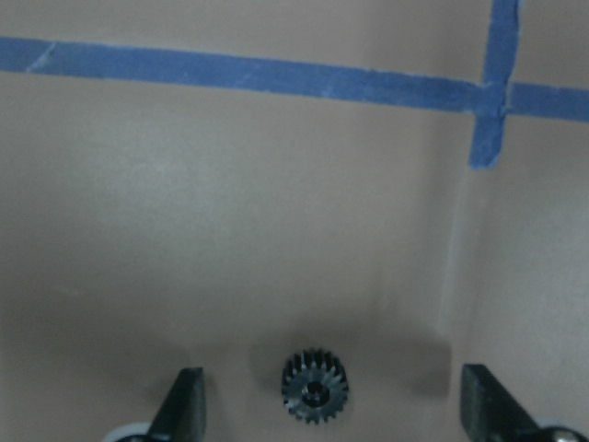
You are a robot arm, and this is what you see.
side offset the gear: 6mm to the left.
